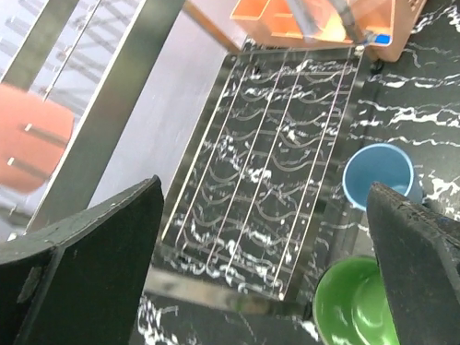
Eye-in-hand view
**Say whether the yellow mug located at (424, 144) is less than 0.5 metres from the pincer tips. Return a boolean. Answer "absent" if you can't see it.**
absent

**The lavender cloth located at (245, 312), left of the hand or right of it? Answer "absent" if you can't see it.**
absent

